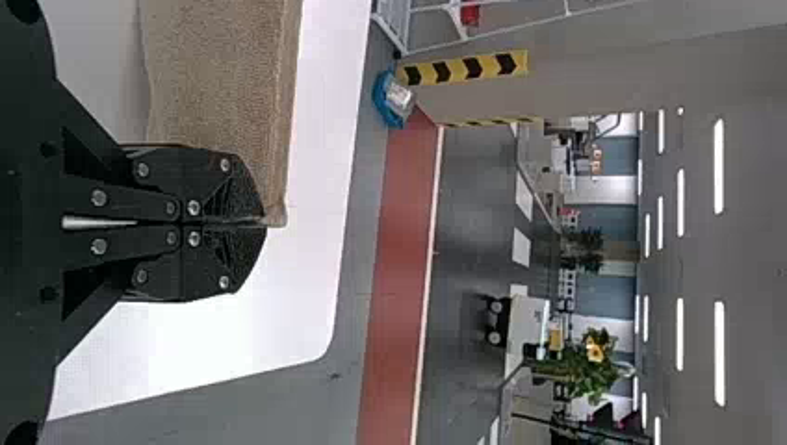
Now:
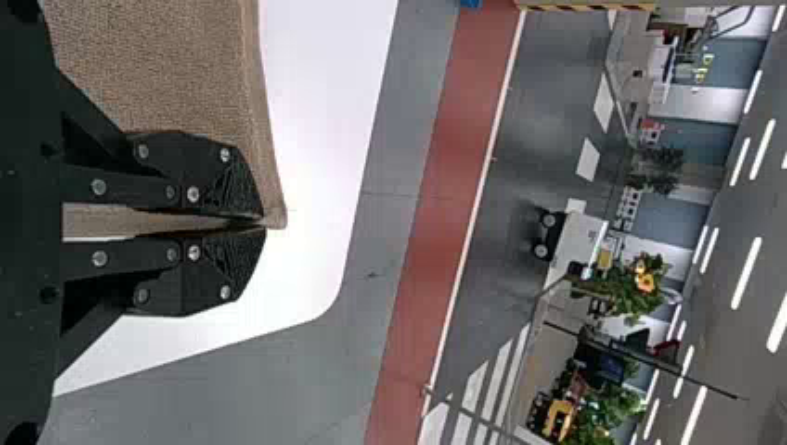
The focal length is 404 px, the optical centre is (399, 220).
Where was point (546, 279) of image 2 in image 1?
[505, 367]
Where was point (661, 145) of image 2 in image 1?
[581, 228]
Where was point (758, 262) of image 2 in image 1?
[686, 322]
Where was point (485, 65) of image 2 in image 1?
[415, 174]
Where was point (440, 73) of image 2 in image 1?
[378, 183]
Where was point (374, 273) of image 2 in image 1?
[336, 374]
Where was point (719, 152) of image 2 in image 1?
[629, 229]
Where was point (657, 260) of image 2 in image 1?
[604, 334]
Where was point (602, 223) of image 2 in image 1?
[544, 302]
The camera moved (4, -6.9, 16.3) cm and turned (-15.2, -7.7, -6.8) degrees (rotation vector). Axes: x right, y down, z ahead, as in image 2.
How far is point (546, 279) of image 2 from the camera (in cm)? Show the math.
Same point in image 1: (505, 367)
Lens distortion: small
With the camera's turn undone = (505, 367) rotated by (15.2, 7.7, 6.8) degrees = (545, 272)
Parallax in y = 272 - 279 = -7 px, too small to triangulate
Depth ≈ 632.3 cm
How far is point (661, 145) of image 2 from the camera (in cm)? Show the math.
Same point in image 1: (581, 228)
Lens distortion: small
With the camera's turn undone = (581, 228) rotated by (15.2, 7.7, 6.8) degrees = (661, 143)
Parallax in y = 143 - 145 = -2 px, too small to triangulate
Depth ≈ 1264.2 cm
